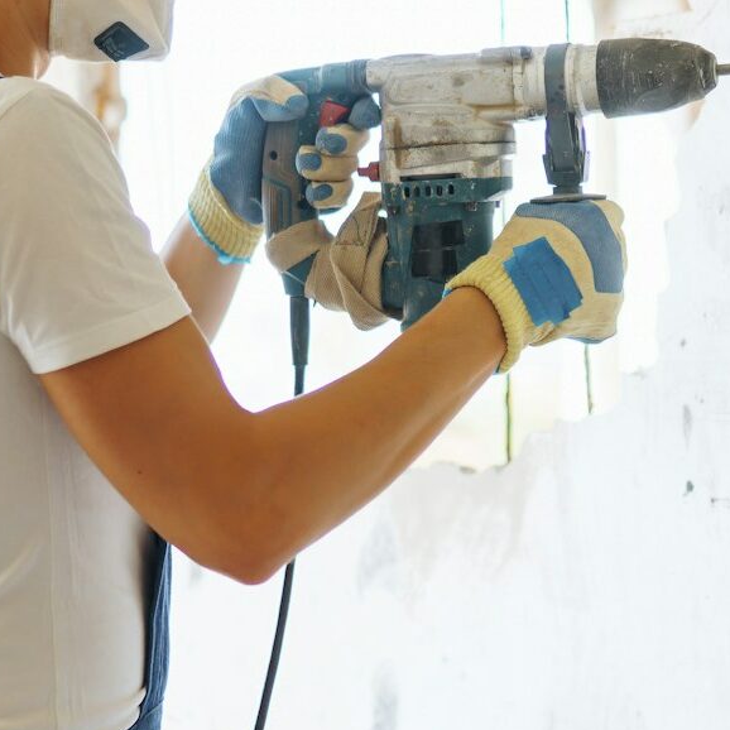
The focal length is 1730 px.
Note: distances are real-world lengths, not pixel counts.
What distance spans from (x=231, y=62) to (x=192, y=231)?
2.04 m

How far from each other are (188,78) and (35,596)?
7.58ft

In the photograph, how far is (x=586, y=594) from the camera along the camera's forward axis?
66.8 inches

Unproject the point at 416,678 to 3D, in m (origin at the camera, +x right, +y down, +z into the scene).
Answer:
(0.05, 0.35, 1.96)

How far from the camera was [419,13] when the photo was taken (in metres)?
4.11

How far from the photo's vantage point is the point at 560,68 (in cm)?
131

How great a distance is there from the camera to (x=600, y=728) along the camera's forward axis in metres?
1.68

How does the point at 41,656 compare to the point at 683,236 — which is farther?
the point at 683,236

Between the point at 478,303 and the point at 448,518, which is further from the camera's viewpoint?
the point at 448,518

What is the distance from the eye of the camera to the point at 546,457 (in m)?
1.75

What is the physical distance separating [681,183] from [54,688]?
72 cm

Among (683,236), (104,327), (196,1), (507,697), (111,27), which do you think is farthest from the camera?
(196,1)

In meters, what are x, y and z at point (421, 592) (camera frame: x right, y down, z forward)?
(0.06, 0.25, 1.95)

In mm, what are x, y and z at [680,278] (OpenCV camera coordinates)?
(276, -77, 1549)

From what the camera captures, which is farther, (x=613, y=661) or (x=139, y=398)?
(x=613, y=661)

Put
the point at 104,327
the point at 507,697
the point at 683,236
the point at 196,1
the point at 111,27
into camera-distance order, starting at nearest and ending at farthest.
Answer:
1. the point at 104,327
2. the point at 111,27
3. the point at 683,236
4. the point at 507,697
5. the point at 196,1

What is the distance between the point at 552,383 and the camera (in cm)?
430

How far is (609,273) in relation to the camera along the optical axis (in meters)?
1.27

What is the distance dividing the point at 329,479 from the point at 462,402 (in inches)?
6.2

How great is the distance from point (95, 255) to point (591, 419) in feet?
2.44

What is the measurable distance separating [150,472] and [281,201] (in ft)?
1.66

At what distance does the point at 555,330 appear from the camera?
125 cm

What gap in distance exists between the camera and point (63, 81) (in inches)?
106
